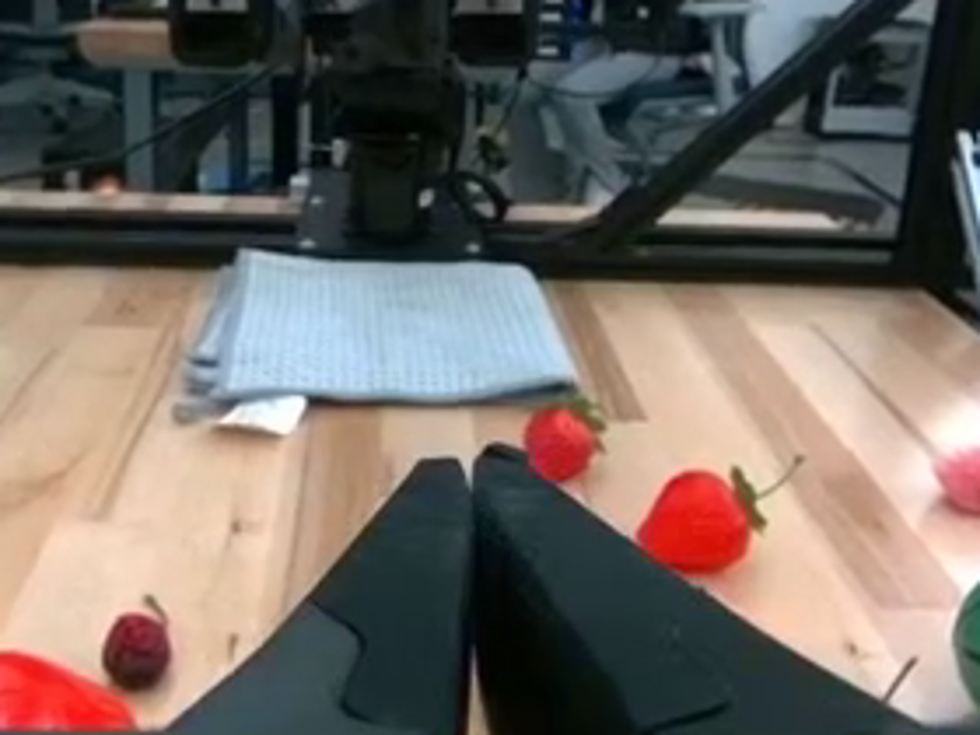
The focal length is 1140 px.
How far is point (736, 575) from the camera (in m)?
0.45
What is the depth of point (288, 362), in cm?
61.2
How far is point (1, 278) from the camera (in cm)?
76.5
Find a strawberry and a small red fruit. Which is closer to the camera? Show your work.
Strawberry: at (701, 523), depth: about 43.2 cm
Small red fruit: at (141, 652), depth: about 37.2 cm
Compare the depths: 37.2 < 43.2
Closer to the camera: small red fruit
